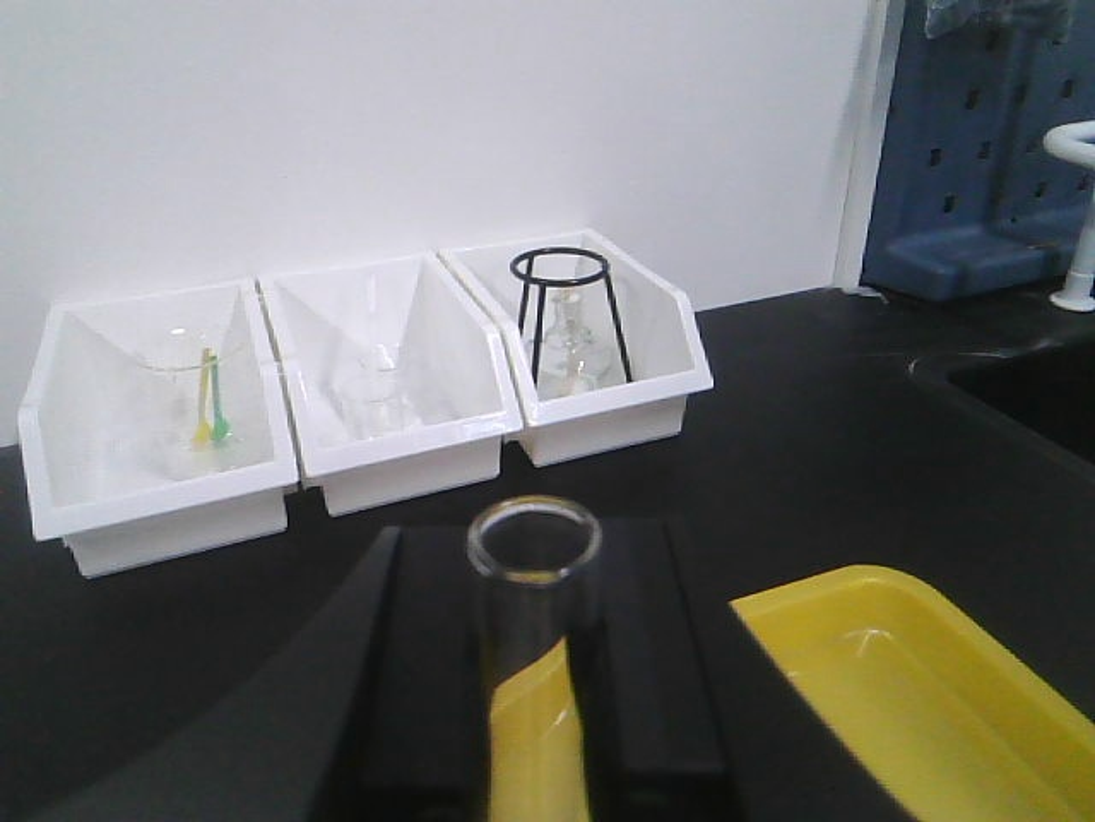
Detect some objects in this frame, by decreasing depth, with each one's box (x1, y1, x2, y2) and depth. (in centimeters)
blue pegboard: [862, 0, 1095, 300], 96.2 cm
white plastic bin: [262, 255, 520, 515], 75.3 cm
black ring stand: [510, 247, 633, 384], 74.7 cm
clear glass bottle: [537, 288, 614, 399], 71.2 cm
white plastic bin: [440, 229, 713, 466], 68.7 cm
white plastic bin: [19, 281, 298, 577], 67.5 cm
clear glass beaker: [125, 324, 245, 481], 67.3 cm
yellow tray: [731, 565, 1095, 822], 44.4 cm
clear glass beaker: [467, 497, 602, 822], 9.7 cm

